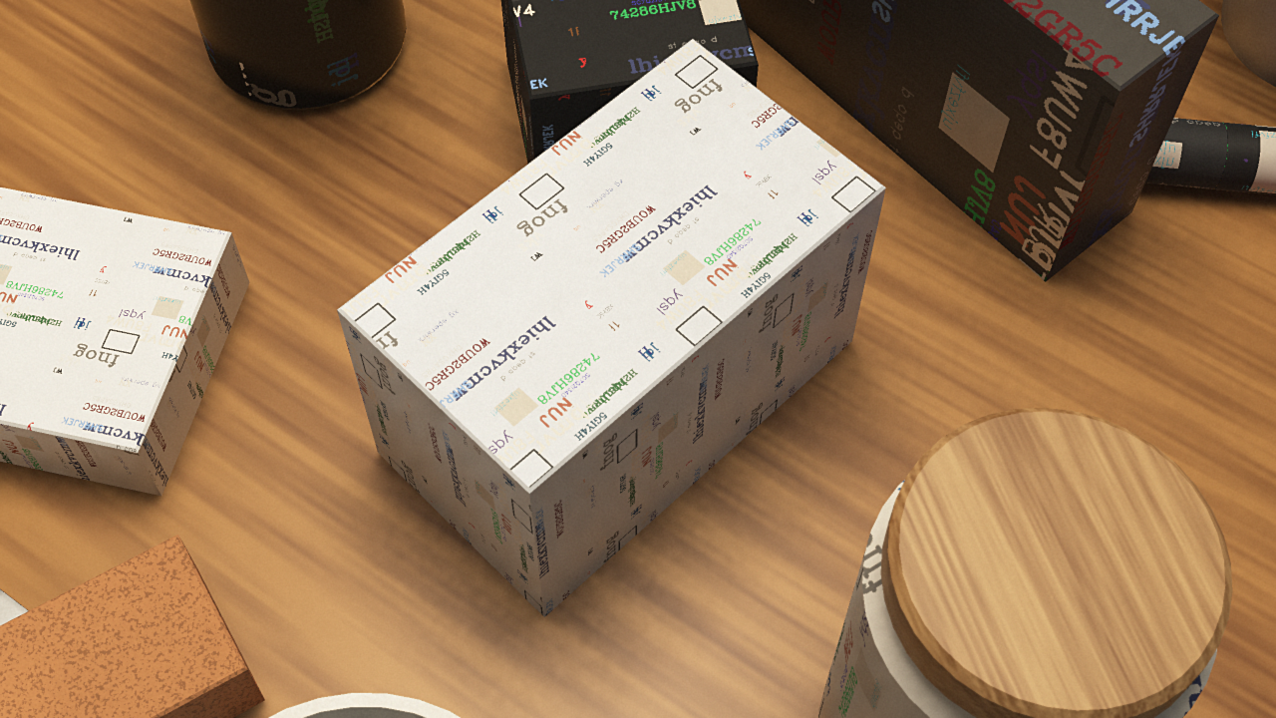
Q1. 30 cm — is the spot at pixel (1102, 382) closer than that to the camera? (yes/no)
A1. No.

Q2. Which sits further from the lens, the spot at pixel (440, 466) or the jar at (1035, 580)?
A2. spot at pixel (440, 466)

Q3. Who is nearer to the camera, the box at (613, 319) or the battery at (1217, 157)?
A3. box

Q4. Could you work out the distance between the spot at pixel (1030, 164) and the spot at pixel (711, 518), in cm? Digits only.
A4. 13.8

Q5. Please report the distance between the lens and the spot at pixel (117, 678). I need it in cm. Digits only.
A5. 42.2

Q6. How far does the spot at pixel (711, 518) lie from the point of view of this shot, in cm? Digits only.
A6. 47.3

